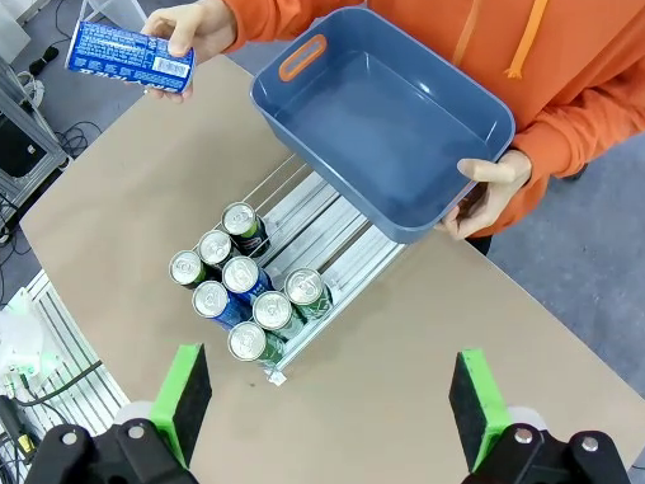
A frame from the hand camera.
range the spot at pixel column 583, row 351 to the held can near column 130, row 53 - 773mm
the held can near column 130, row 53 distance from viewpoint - 430mm
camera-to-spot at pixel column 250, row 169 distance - 832mm
